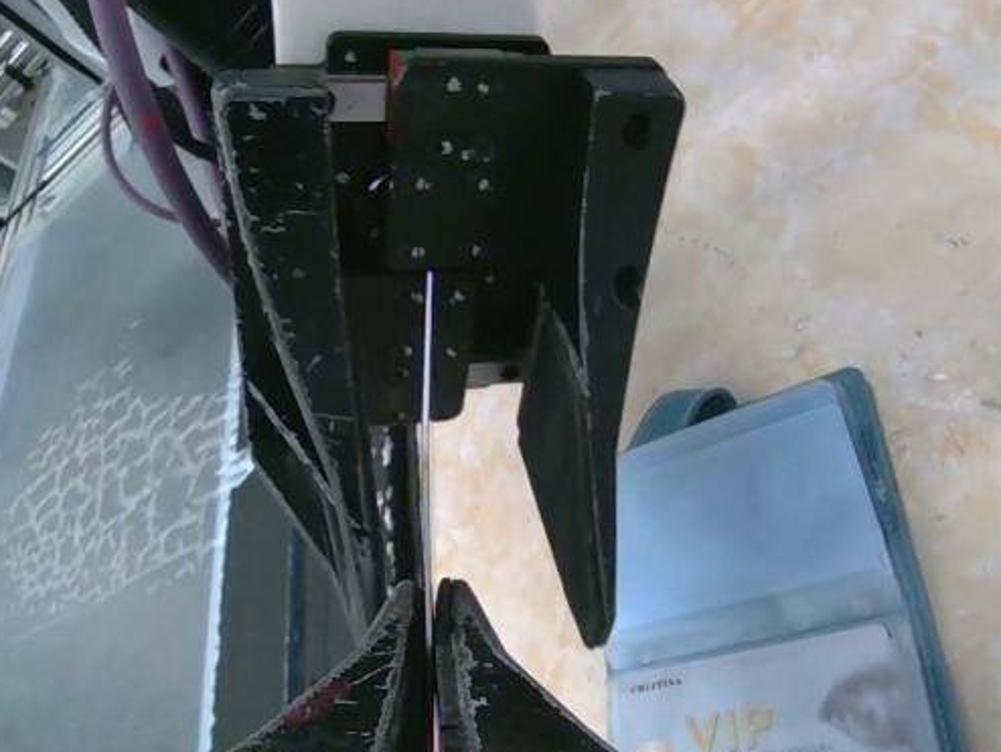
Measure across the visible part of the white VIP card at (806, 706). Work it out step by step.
Physical span ≈ 9.2 cm
Edge pixels: (612, 719), (926, 698)
Apparent span = √((926 − 612)² + (719 − 698)²) = 315 px
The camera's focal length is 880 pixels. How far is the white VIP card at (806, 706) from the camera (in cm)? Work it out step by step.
Depth = focal length × physical span ÷ apparent span = 880 × 9.2 ÷ 315 = 25.7 cm
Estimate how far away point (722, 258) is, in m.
0.340
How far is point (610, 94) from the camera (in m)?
0.177
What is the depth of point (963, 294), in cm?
27.4
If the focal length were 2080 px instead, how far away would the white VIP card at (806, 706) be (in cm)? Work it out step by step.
Depth = focal length × physical span ÷ apparent span = 2080 × 9.2 ÷ 315 = 60.7 cm
